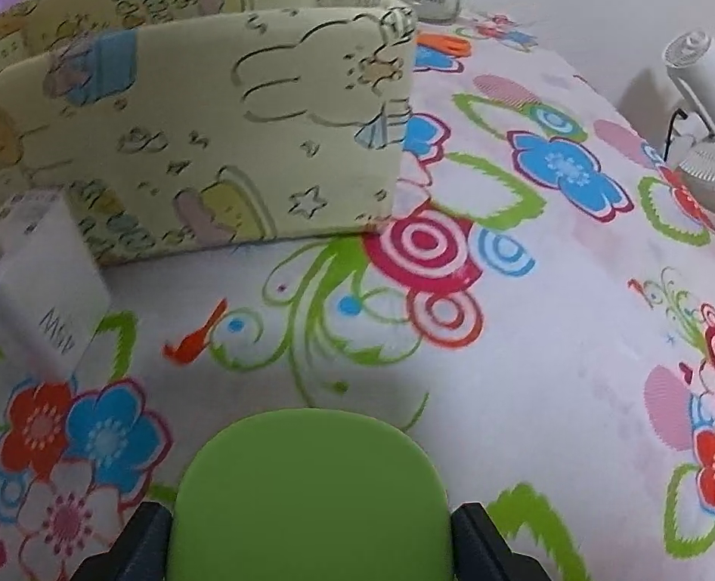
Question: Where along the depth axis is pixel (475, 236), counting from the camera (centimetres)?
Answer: 20.4

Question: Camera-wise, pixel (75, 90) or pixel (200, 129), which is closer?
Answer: pixel (75, 90)

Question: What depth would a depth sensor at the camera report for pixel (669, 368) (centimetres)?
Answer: 17.2

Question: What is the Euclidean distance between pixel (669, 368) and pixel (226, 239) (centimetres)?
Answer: 19.6

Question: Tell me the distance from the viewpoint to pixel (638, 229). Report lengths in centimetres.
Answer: 23.2

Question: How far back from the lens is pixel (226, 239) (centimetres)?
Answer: 17.7

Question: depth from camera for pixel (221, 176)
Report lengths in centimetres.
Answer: 15.2

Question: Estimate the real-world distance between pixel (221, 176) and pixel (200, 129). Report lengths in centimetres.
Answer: 2.1

